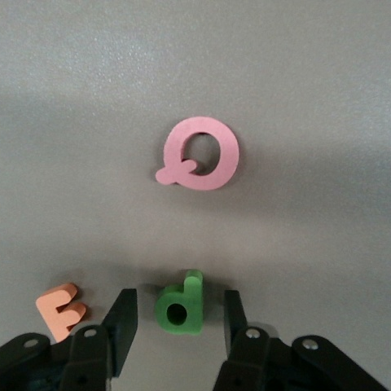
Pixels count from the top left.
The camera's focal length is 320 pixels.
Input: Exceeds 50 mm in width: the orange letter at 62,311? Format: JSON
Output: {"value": false}
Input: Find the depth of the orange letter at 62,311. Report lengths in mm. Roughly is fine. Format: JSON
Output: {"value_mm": 164}
